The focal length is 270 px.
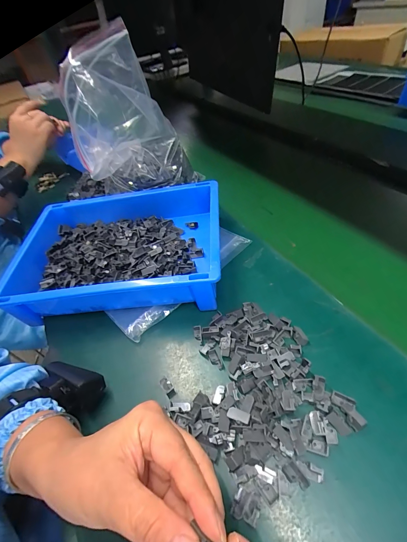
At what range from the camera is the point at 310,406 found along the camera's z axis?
0.857 ft

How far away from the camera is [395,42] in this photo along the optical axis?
3.622 feet

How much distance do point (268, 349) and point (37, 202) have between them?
66.9 cm

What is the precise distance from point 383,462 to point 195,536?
0.18 metres

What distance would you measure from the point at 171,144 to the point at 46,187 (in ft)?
1.45

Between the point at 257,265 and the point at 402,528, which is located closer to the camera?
the point at 402,528

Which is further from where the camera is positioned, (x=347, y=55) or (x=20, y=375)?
(x=347, y=55)

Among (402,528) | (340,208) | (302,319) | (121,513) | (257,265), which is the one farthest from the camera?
(340,208)

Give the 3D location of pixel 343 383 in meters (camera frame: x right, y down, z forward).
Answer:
(0.142, 0.115, 0.270)

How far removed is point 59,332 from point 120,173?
274 mm

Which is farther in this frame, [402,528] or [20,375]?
[20,375]

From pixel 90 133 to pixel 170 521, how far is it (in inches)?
20.18

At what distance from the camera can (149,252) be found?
40.3 cm

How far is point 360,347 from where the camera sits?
0.945 feet

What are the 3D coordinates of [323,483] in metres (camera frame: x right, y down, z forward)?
(0.100, 0.177, 0.222)

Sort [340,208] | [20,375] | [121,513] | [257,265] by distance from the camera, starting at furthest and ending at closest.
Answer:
[340,208]
[257,265]
[20,375]
[121,513]

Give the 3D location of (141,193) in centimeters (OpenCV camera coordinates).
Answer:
(-10.4, -13.0, 44.7)

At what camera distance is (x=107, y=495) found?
14.3cm

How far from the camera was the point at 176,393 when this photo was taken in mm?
295

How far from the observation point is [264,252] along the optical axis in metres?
0.41

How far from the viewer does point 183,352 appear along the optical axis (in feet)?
1.05

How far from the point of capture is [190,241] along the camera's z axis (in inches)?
16.41

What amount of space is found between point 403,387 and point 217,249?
23.9 cm
